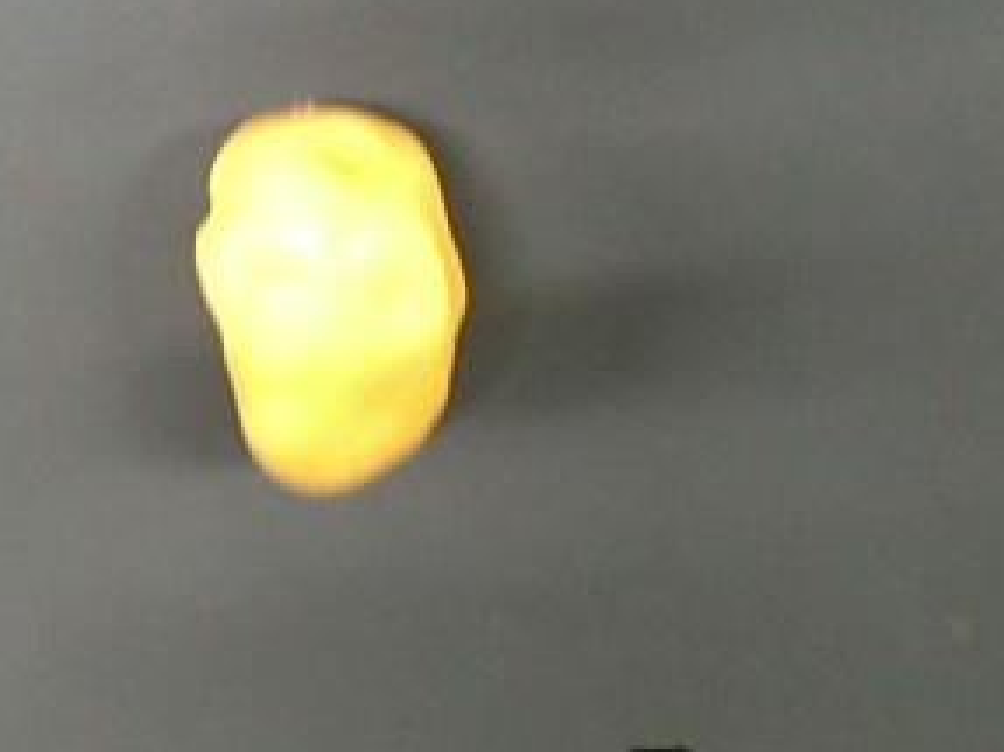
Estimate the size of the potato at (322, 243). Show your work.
Real size ≈ 9.0 cm
Opposite edges: (286, 111), (385, 472)
Size in pixels = √((385 - 286)² + (472 - 111)²) = 374 px
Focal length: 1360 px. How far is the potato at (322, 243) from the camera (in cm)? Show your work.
Depth = focal length · real size / size in pixels = 1360 · 9.0 / 374 = 32.7 cm
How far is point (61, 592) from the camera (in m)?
0.393
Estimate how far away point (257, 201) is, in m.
0.309
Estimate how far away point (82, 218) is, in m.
0.353
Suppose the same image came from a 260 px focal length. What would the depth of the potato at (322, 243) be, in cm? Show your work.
Depth = focal length · real size / size in pixels = 260 · 9.0 / 374 = 6.3 cm
